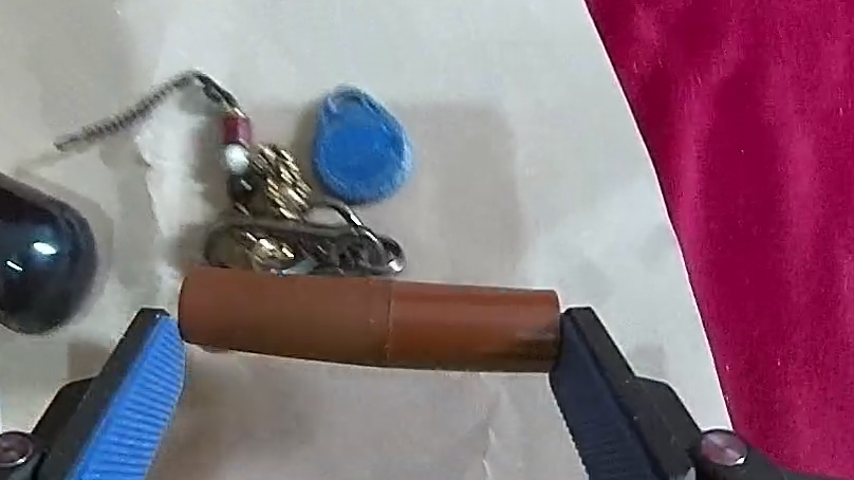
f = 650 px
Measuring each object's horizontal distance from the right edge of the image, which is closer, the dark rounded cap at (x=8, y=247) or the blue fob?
the blue fob
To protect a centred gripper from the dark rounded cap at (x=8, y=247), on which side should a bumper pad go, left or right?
left
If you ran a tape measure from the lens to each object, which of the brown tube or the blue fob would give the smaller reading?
the brown tube
